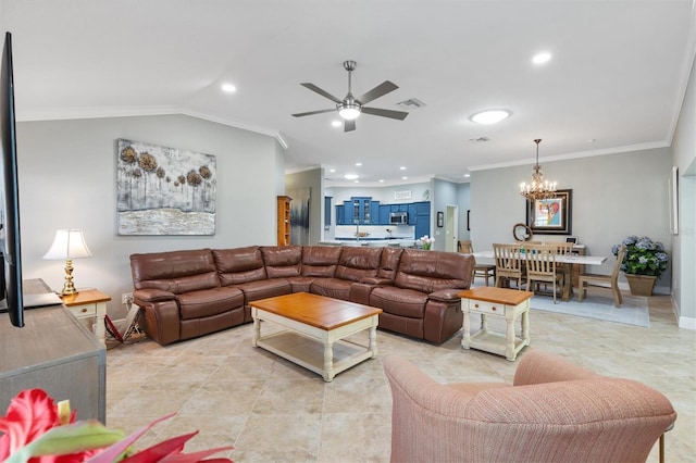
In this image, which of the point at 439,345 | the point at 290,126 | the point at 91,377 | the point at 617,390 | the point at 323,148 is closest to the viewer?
the point at 617,390

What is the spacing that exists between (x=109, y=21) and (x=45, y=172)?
2.10 meters

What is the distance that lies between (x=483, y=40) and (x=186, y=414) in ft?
12.0

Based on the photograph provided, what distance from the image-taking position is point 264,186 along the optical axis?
214 inches

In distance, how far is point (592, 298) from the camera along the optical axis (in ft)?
18.2

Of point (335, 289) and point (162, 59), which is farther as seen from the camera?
point (335, 289)

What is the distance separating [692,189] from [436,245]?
6.64 metres

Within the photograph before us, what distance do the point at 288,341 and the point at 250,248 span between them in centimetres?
194

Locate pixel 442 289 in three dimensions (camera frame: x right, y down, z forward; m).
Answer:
(1.06, 0.65, 3.67)

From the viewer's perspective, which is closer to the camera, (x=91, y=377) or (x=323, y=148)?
(x=91, y=377)

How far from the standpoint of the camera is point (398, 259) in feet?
14.6

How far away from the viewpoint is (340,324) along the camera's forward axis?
8.82ft

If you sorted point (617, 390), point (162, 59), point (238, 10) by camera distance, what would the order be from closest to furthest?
point (617, 390) → point (238, 10) → point (162, 59)

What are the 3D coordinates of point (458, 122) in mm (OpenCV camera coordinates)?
(1659, -1642, 4898)

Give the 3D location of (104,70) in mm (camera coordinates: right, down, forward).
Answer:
(-2090, -1389, 2803)

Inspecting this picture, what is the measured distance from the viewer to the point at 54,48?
230 cm

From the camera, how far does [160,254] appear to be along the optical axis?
12.7 feet

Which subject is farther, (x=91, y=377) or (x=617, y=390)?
(x=91, y=377)

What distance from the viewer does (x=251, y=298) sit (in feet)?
13.3

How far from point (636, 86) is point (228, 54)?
14.2 feet

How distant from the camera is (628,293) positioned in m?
5.95

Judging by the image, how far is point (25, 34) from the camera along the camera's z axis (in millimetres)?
2088

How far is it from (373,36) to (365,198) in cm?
877
